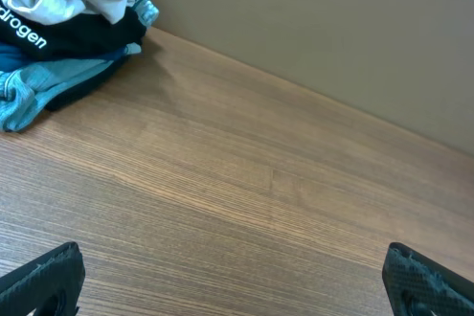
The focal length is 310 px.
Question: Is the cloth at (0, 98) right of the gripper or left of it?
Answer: Left

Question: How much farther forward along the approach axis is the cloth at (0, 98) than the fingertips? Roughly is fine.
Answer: 20 cm

